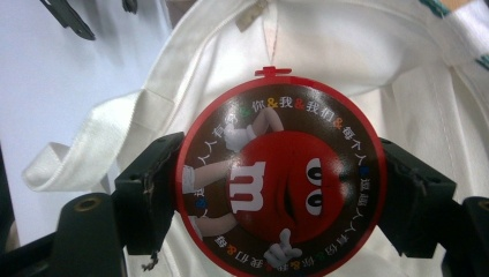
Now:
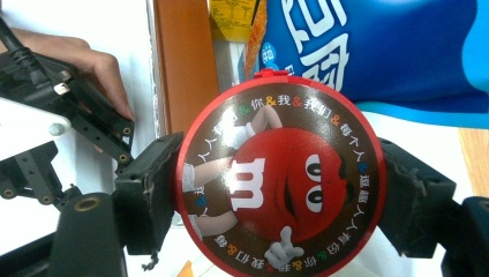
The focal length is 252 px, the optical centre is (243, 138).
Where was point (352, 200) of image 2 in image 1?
moved
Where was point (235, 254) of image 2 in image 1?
moved
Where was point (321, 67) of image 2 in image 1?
out of view
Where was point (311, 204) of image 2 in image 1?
moved
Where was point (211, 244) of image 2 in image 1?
moved
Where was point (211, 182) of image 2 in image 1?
moved
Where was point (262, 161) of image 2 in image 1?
moved
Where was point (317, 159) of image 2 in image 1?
moved
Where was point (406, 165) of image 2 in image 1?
on the gripper
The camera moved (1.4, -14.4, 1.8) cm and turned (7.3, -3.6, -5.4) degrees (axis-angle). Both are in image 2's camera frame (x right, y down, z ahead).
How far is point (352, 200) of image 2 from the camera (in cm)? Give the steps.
In image 1: it moved, so can't triangulate
Depth by eye ~ 8.0 cm
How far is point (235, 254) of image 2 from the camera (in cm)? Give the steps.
In image 1: it moved, so can't triangulate
Depth by eye ~ 8.0 cm
